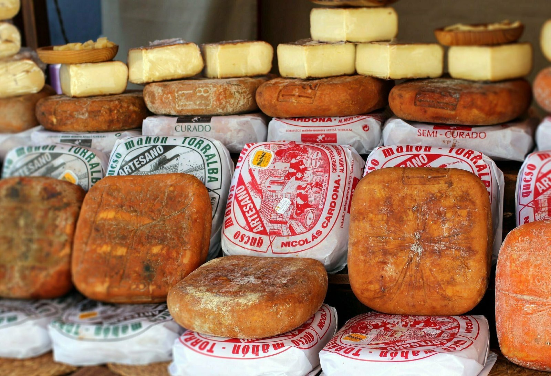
**Question:** Which would the camera see as farther away: the pale yellow cheese block near (353, 24) or the wooden bowl near (478, 37)?
**Answer:** the pale yellow cheese block

**Question:** Guess the length of the pale yellow cheese block near (353, 24). In meters, please.
**Answer:** approximately 0.16 m

**Question:** How far does the wedge of cheese near (400, 59) lie from the point of view of this shot? In meters, please.
**Answer:** approximately 1.46 m

**Question:** Give me the direct distance from the pale yellow cheese block near (353, 24) to the wedge of cheese near (400, 59). In meters, please.
**Answer:** approximately 0.11 m

